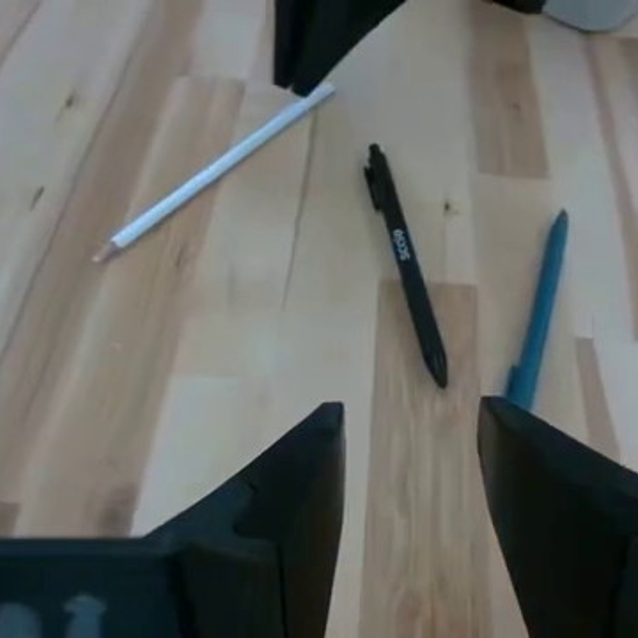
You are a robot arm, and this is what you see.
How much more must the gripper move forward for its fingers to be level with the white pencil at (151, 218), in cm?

19.7 centimetres

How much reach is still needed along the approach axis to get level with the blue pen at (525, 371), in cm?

12.9 centimetres

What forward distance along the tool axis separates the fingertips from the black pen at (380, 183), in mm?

213 millimetres

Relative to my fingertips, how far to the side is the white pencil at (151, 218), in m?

0.116 metres left

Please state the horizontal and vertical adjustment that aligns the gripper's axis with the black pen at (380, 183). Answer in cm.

0.1 centimetres right, 2.2 centimetres up

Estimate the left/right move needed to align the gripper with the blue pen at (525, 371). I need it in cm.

6.2 centimetres right

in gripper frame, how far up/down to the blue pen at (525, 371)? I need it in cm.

4.8 centimetres down

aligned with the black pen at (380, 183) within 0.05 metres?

yes

